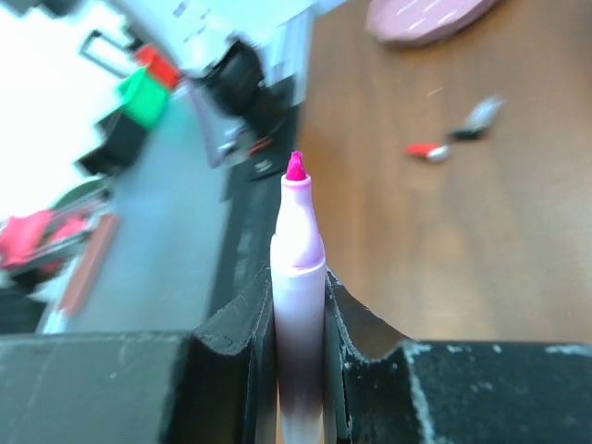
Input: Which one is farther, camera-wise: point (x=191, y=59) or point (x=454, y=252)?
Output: Point (x=191, y=59).
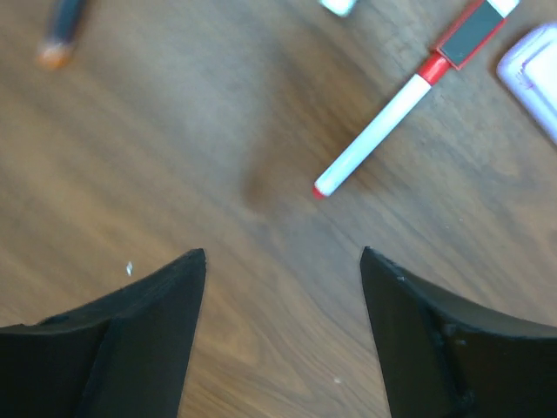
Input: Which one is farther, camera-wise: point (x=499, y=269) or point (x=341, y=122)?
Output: Point (x=499, y=269).
